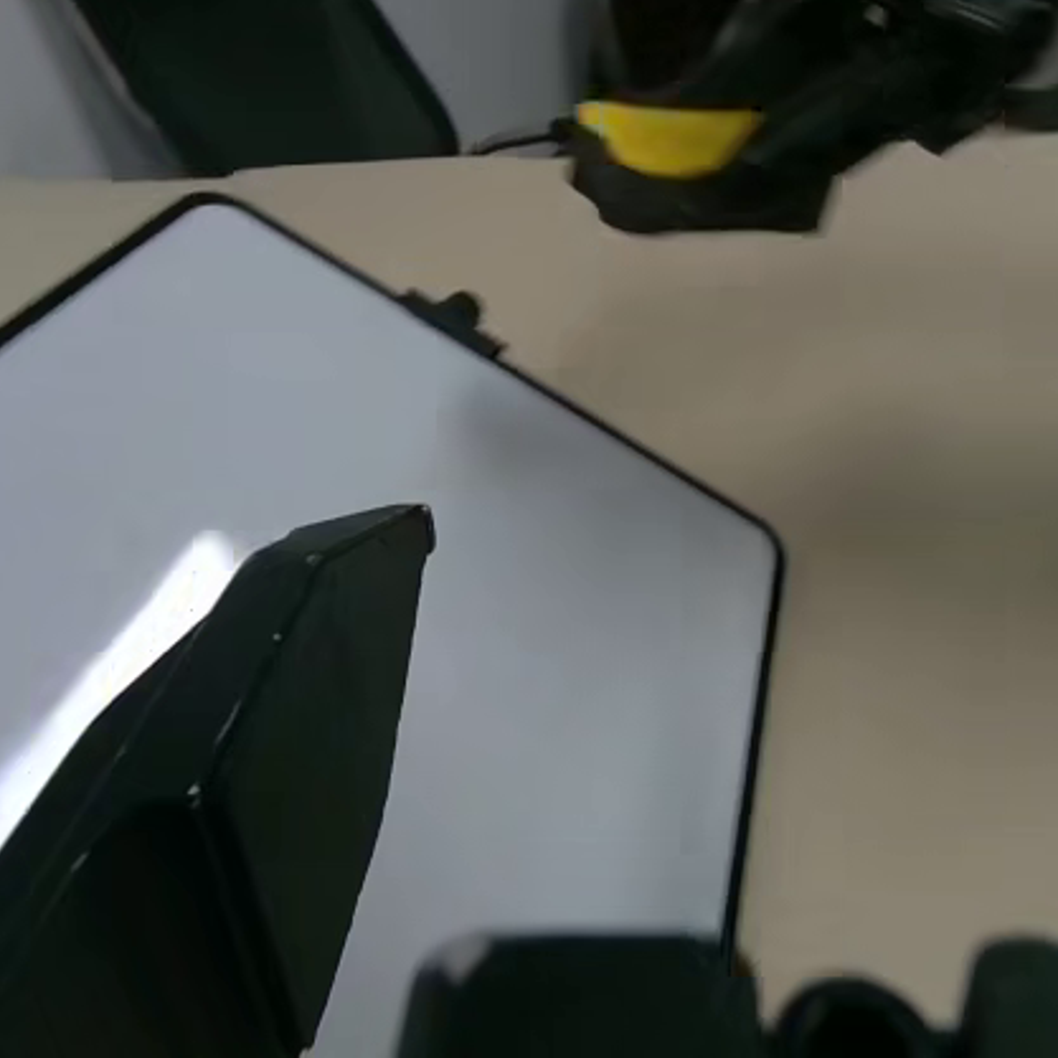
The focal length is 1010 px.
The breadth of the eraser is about 0.7 in.
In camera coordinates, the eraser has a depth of 9.5 in.
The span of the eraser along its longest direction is 1.4 in.
